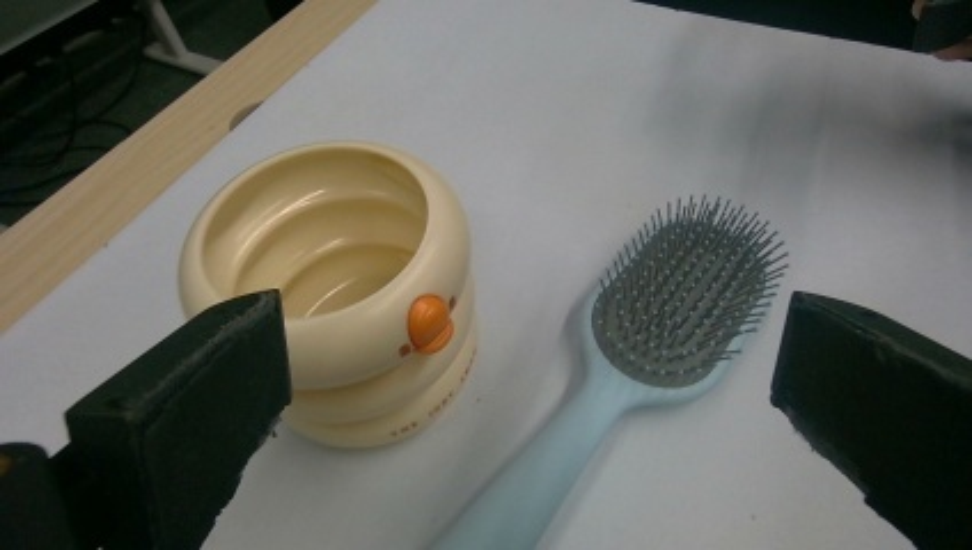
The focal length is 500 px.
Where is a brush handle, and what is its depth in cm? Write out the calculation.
Pixel: (505, 519)
Opposite edges: (520, 453), (567, 494)
Size in pixels = √((567 − 520)² + (494 − 453)²) = 62 px
True size ≈ 2.5 cm
Depth = focal length × true size / size in pixels = 500 × 2.5 / 62 = 20.2 cm
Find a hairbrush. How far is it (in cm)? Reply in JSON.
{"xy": [679, 301], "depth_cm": 23.2}
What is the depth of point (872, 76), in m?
0.375
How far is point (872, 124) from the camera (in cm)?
34.4
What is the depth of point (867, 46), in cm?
39.7
